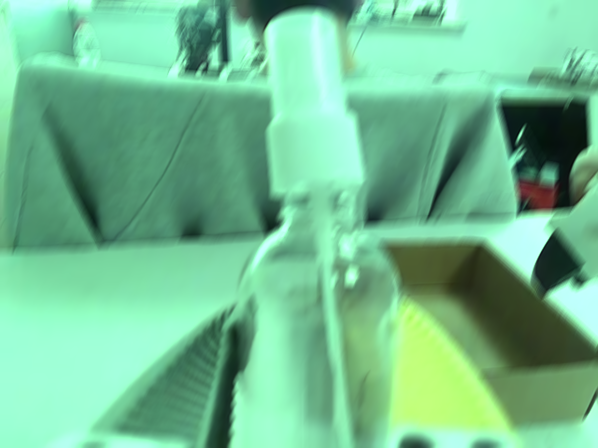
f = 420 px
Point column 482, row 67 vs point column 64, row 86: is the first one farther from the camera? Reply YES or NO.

YES

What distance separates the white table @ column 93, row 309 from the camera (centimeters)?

Its depth is about 36.8cm.

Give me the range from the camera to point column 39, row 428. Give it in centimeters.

It's roughly 26.0cm from the lens.

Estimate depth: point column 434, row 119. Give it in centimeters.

Looks like 44.4cm.

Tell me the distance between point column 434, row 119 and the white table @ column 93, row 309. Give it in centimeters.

I'd say 37.8cm.

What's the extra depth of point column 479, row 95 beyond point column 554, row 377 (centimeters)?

It's 19.3cm deeper.

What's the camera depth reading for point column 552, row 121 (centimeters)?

That's 186.7cm.

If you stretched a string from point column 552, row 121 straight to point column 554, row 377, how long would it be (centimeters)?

Somewhere around 196.1cm.

